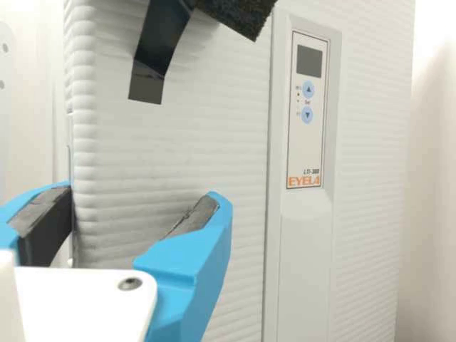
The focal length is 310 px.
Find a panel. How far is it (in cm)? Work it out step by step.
Location: (307, 147)
Edge pixels: (303, 187), (310, 35)
Size in the image = √((310 − 303)² + (187 − 35)²) = 152 px
Actual size ≈ 10.2 cm
Distance from the camera = focal length × actual size / size in the image = 310 × 10.2 / 152 = 20.8 cm
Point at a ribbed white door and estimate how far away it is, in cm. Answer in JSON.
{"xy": [178, 142], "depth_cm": 16.2}
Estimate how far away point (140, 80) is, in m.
0.148
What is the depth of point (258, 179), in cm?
19.4
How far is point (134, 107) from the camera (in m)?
0.149
